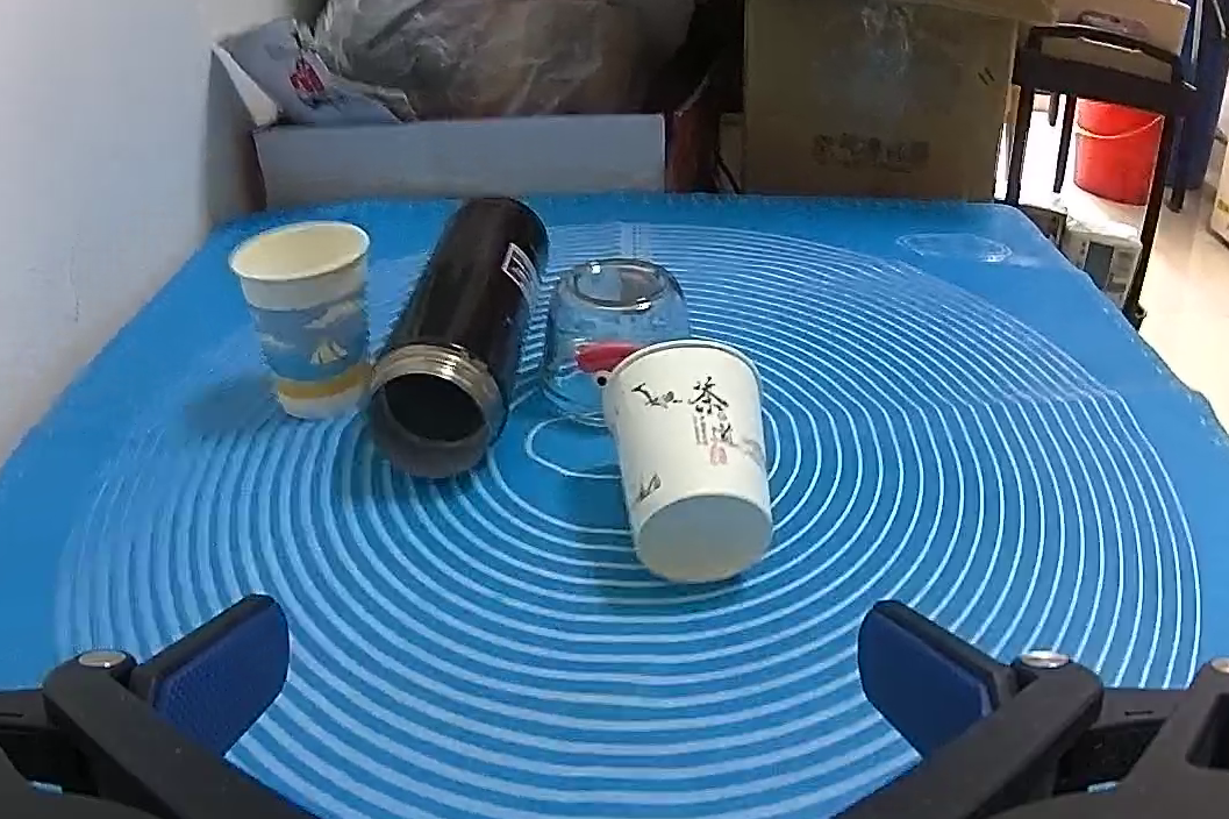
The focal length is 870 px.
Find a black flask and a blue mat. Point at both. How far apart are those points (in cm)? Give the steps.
Black flask: pixel (463, 335), depth ≈ 39.4 cm
Blue mat: pixel (984, 455), depth ≈ 39.9 cm
Difference across the image ≈ 26.1 cm
Depth difference = 39.9 - 39.4 = 0.5 cm
Total distance = √(difference across the image² + depth difference²) = √(26.1² + 0.5²) = 26.1 cm
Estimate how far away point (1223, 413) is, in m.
1.222
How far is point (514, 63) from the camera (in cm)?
71.1
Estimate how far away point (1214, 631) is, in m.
0.284
